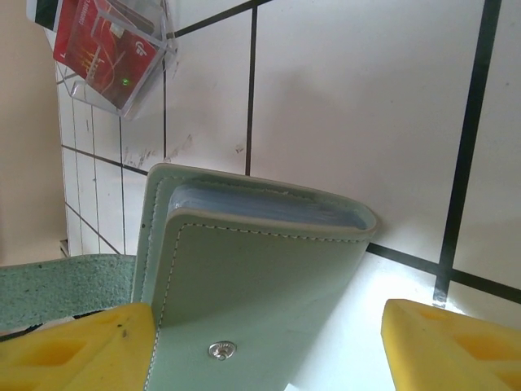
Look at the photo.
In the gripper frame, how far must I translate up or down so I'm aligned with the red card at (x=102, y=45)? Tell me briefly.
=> Just 6.9 cm up.
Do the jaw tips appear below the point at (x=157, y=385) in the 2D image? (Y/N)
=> N.
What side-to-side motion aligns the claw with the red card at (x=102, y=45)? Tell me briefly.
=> Looks like 11.3 cm to the left.
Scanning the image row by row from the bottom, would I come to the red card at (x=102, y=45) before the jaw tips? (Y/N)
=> N.
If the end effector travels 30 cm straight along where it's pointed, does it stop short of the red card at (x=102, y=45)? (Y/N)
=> N
